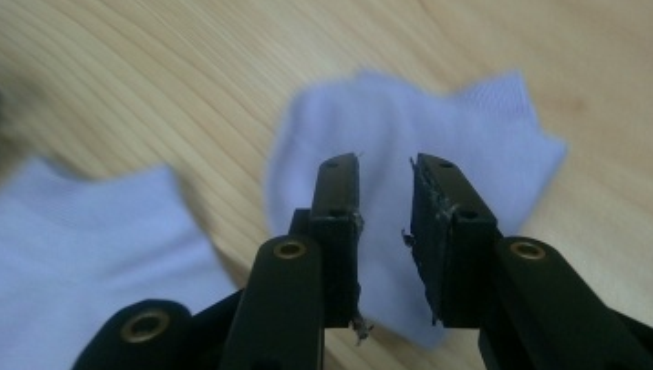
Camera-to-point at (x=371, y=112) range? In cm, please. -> 16.2 cm
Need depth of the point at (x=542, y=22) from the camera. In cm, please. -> 17.6 cm
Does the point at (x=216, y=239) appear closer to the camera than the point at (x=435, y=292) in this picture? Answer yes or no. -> no
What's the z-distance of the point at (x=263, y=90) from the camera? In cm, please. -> 16.9 cm
